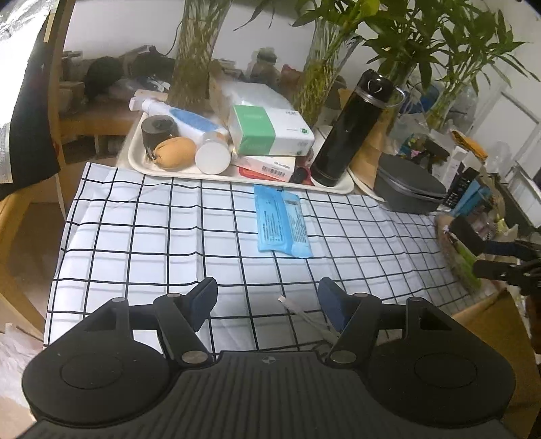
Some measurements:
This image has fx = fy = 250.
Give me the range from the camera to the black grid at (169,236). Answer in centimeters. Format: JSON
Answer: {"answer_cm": 29.5}
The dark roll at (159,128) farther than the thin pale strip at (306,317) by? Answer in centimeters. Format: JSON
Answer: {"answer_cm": 7.7}
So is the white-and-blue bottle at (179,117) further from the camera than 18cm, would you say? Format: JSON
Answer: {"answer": true}
